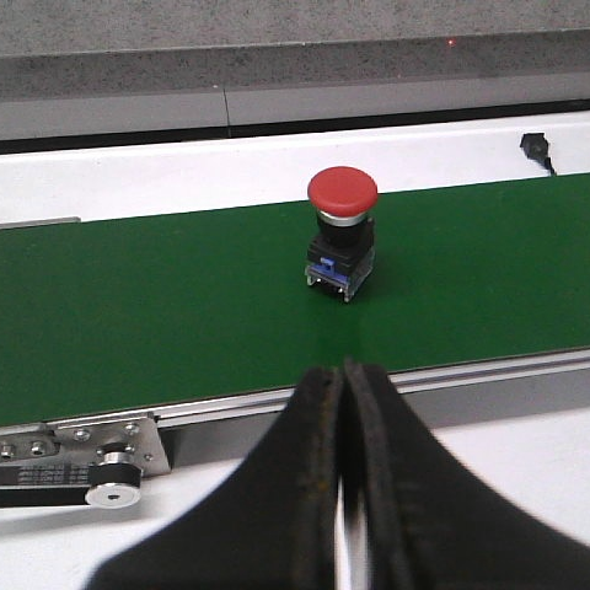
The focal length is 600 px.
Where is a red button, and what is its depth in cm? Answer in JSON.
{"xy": [342, 191], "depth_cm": 31.0}
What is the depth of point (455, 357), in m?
0.34
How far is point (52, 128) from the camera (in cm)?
55.9
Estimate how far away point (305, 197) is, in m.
0.53
